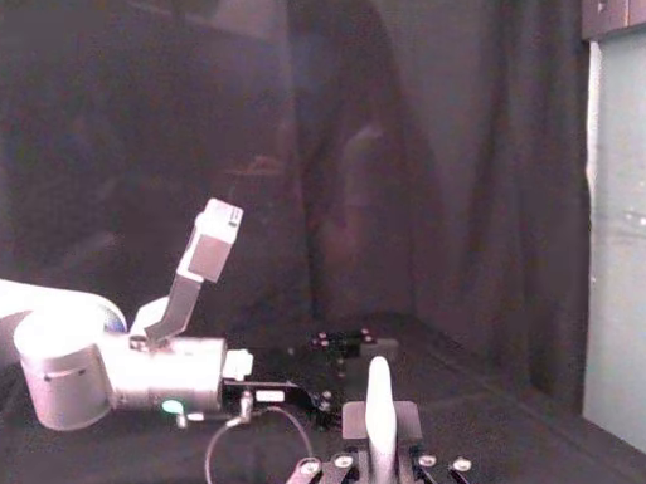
<question>Is the spot at x=567, y=482 less than 200 mm out from the lens? Yes or no?</question>
<answer>no</answer>
<question>Between the spot at x=472, y=332 and the spot at x=37, y=277, which is at greater depth? Reply in plain English.</question>
<answer>Of the spot at x=472, y=332 and the spot at x=37, y=277, the one farther from the camera is the spot at x=472, y=332.</answer>
<question>Find the depth of the spot at x=282, y=228. No need to be exact. Reply in plain English.</question>
<answer>From the viewpoint of this photo, the spot at x=282, y=228 is 860 mm away.</answer>
<question>Looking at this photo, what's the depth of the spot at x=166, y=127? No need to be exact. Reply in plain English.</question>
<answer>The range from the camera to the spot at x=166, y=127 is 782 mm.</answer>
<question>Depth to the spot at x=117, y=291, please. No need to be exact. Reply in plain English.</question>
<answer>The estimated depth of the spot at x=117, y=291 from the camera is 824 mm.</answer>
<question>At what distance from the camera does the spot at x=1, y=47 appear? No need to be exact. Reply in plain English.</question>
<answer>The depth of the spot at x=1, y=47 is 720 mm.</answer>
<question>distance the spot at x=1, y=47 and the spot at x=117, y=291
No need to be exact. Reply in plain English.</question>
<answer>distance from the spot at x=1, y=47 to the spot at x=117, y=291 is roughly 395 mm</answer>
